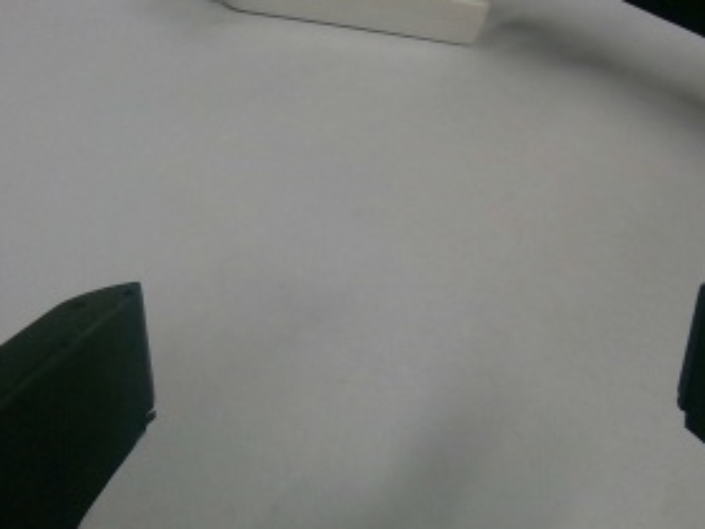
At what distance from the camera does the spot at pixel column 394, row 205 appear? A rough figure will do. 23 cm
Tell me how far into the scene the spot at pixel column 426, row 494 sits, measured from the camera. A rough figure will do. 15 cm
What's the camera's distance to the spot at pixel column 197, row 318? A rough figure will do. 17 cm
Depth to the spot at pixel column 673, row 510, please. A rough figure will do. 16 cm
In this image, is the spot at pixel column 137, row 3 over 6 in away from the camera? Yes
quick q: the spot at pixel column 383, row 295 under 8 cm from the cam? No
